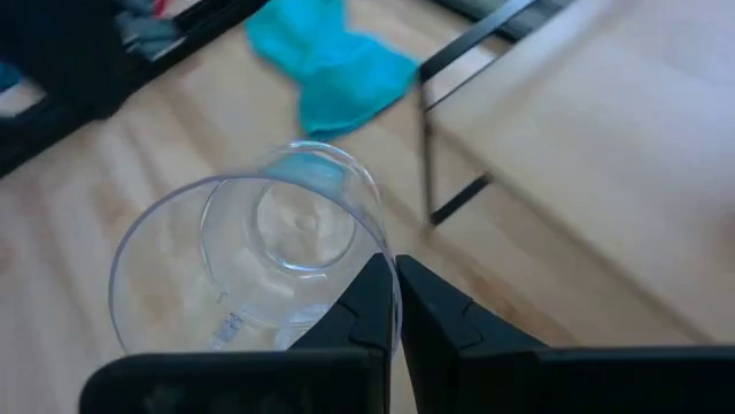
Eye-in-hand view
What's the camera's distance to the surface at (90, 248) (inches)? Leave out the unit.
16.1

I'd like the distance from the camera to the surface at (409, 290). (Unit: inches) Leave out the unit.
3.5

Estimate the distance from the camera to the surface at (44, 165). (Unit: inches) Leave out the unit.
19.3

